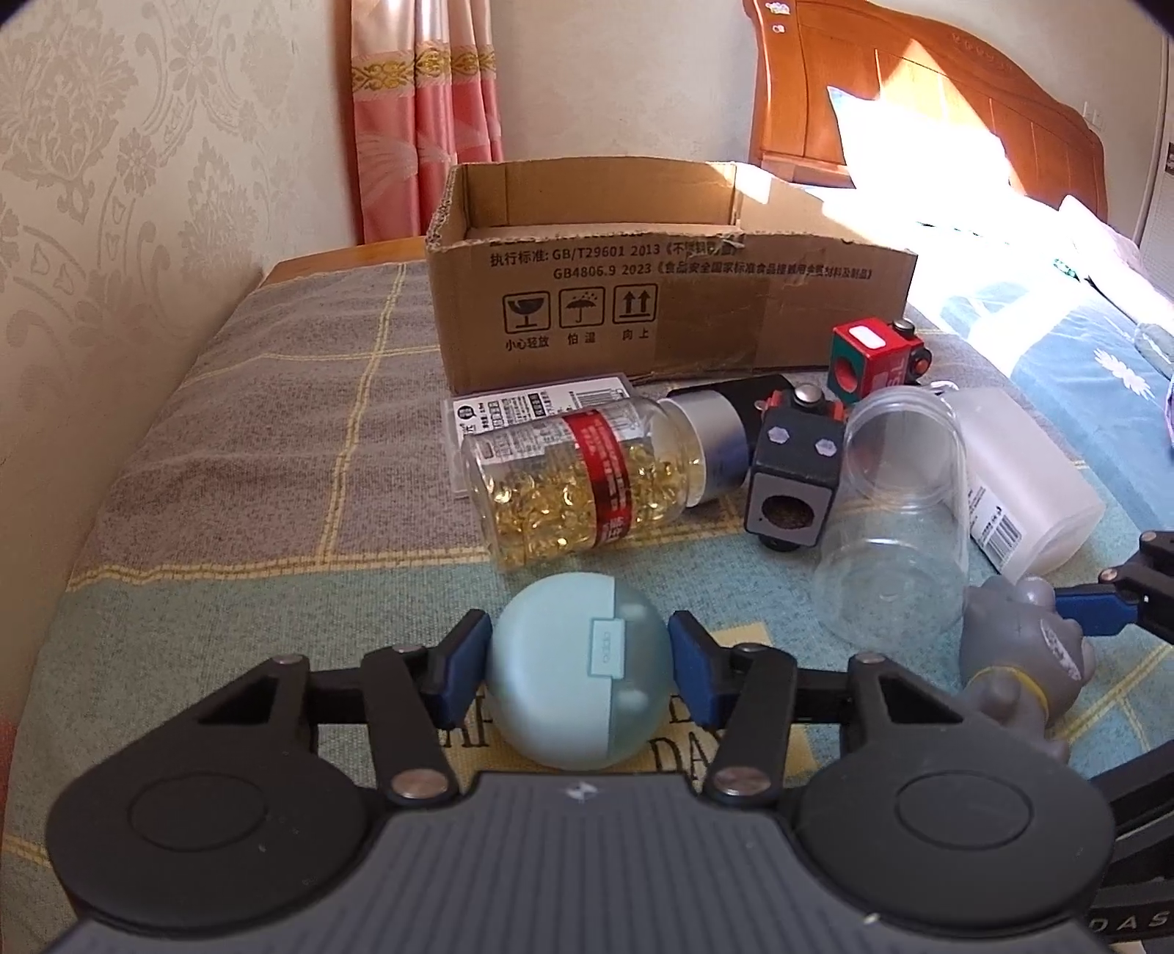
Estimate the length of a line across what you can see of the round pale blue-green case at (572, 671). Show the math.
True size ≈ 4.4 cm
Opposite edges: (487, 671), (672, 671)
Size in pixels = 672 - 487 = 185 px
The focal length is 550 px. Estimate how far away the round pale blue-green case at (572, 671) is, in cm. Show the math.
Depth = focal length × true size / size in pixels = 550 × 4.4 / 185 = 13.1 cm
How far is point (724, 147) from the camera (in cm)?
127.6
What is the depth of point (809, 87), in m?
1.013
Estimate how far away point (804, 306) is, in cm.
24.7
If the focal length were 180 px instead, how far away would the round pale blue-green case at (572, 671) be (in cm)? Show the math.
Depth = focal length × true size / size in pixels = 180 × 4.4 / 185 = 4.3 cm
